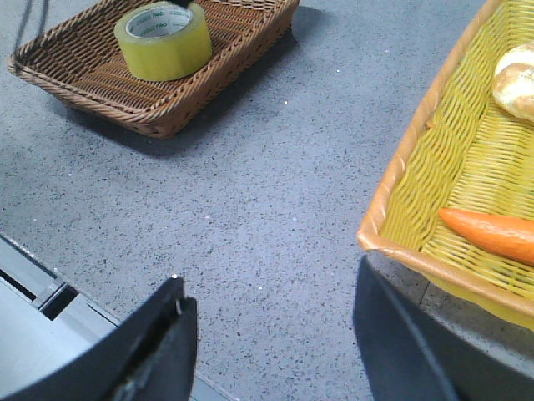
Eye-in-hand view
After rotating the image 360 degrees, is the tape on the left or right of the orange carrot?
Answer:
left
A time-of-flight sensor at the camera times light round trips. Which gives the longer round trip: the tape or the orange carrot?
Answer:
the tape
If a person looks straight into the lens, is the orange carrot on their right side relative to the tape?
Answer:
no
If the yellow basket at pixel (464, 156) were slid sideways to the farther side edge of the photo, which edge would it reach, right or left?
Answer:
left
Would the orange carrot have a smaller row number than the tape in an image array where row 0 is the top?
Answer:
no
